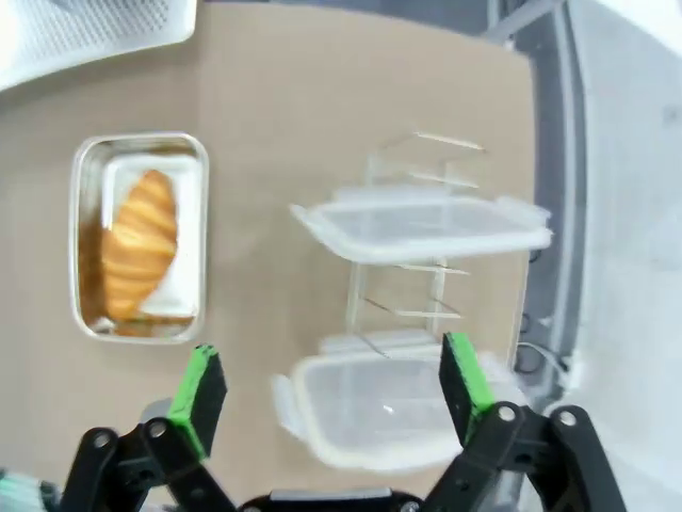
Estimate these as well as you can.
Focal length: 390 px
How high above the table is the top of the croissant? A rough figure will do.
50 mm
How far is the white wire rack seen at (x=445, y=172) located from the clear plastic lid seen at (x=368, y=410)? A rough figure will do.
256 mm
